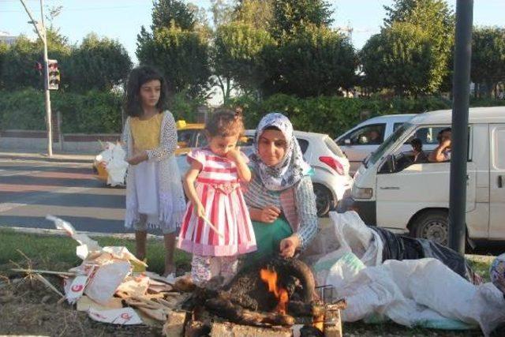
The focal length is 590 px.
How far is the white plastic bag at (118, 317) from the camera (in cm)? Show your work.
Endpoints: (88, 316), (139, 316)
Actual size ≈ 35.5 cm
Size in the image = 139 - 88 = 51 px
Distance from the camera = focal length × actual size / size in the image = 590 × 35.5 / 51 = 410.7 cm
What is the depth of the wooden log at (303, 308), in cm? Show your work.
Endpoints: (287, 308), (323, 308)
Actual size ≈ 20.1 cm
Size in the image = 323 - 287 = 36 px
Distance from the camera = focal length × actual size / size in the image = 590 × 20.1 / 36 = 329.4 cm
